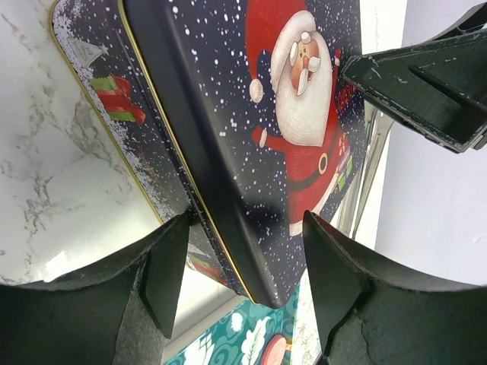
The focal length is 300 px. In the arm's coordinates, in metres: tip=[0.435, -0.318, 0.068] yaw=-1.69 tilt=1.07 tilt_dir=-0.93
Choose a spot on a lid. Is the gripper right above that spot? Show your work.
Lid: at (243, 229)
Going straight down, the gripper lands at: (244, 221)
Error right in the picture ≈ -0.021 m
Error up in the picture ≈ 0.006 m, after correcting for the viewing angle (in raw pixels, the point is below the landing spot)
Picture right, in the arm's axes = (cos(yaw), sin(yaw)) = (cos(-1.69), sin(-1.69)) = (-0.119, -0.993)
Picture up, in the arm's axes = (-sin(yaw), cos(yaw)) = (0.993, -0.119)
Move = error right × picture right + error up × picture up = -0.021 × (-0.119, -0.993) + 0.006 × (0.993, -0.119) = (0.008, 0.020) m
New position = tip + move = (0.435, -0.318) + (0.008, 0.020) = (0.443, -0.298) m
Length of the move = √(0.008² + 0.020²) = 0.022 m
Lined up (within 0.02 m)? 0.022 ≥ 0.02, so no
